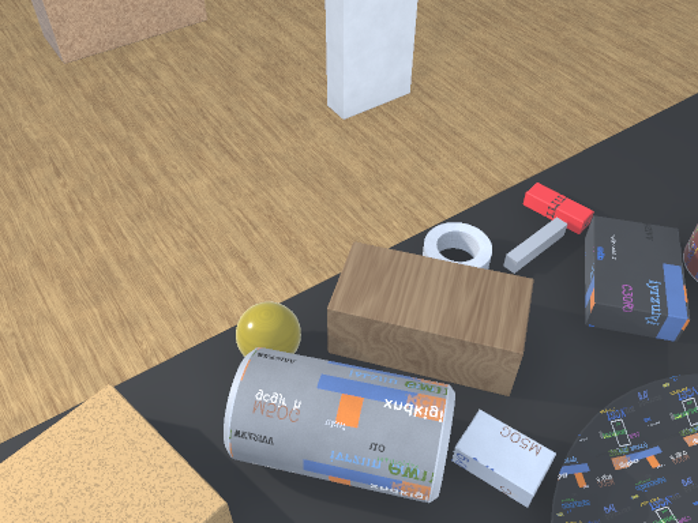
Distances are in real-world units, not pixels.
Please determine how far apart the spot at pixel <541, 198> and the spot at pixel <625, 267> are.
9.6 cm
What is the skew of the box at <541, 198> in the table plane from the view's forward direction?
48 deg
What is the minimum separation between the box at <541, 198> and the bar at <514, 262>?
0.7 cm
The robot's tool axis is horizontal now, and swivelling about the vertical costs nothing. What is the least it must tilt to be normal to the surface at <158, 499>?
90 deg
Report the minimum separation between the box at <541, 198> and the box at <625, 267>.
0.5 cm
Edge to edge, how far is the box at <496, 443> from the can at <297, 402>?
0.5 cm
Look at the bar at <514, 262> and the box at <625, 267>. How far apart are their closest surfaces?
1.6 cm
